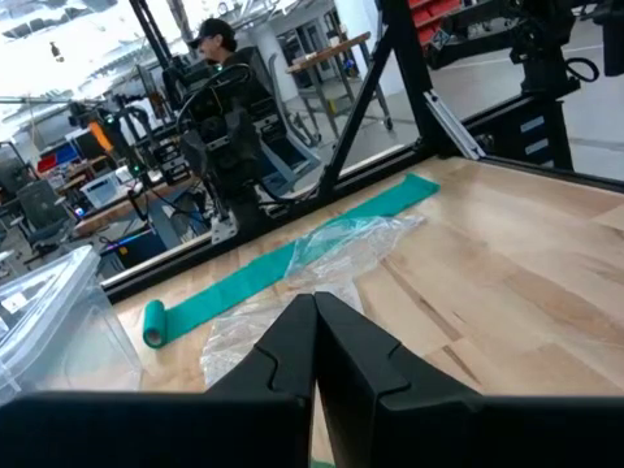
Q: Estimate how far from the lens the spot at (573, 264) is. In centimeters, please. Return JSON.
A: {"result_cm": 38.0}
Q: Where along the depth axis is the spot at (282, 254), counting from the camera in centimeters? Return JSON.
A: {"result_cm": 65.1}
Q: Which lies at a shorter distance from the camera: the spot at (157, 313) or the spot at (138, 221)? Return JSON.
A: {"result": "spot at (157, 313)"}
